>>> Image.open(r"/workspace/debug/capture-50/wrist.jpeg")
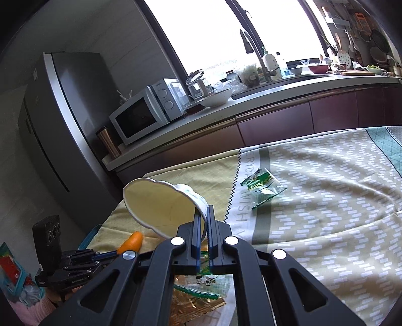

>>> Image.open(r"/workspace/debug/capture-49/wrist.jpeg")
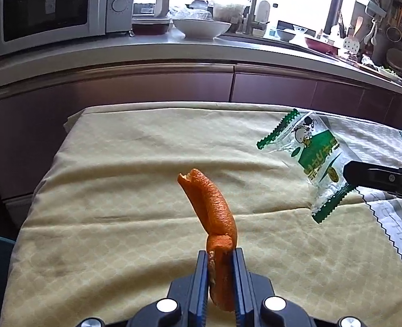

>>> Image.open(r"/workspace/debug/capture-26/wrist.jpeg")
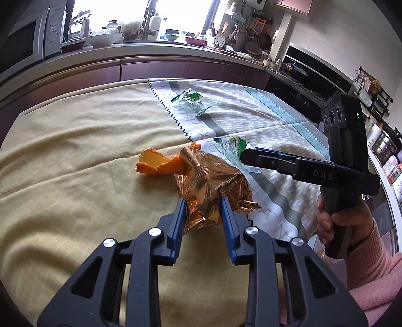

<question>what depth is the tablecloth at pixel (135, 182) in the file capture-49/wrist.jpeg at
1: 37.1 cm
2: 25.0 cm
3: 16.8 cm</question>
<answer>2</answer>
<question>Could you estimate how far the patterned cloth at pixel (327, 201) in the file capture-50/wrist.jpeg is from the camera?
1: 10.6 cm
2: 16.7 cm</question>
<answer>2</answer>
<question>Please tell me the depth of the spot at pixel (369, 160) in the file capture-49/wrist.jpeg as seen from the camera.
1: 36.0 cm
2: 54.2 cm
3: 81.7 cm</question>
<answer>1</answer>
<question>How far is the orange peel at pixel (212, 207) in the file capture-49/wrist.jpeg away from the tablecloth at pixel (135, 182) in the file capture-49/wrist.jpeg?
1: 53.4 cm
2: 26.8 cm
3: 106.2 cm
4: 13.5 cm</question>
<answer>4</answer>
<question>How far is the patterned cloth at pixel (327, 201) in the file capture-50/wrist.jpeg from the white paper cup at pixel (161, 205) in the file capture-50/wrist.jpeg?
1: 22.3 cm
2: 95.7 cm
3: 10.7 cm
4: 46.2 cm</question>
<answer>1</answer>
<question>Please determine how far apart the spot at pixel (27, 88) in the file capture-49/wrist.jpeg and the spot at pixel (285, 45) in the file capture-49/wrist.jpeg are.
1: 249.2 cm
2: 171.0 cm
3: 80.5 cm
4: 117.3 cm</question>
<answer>4</answer>
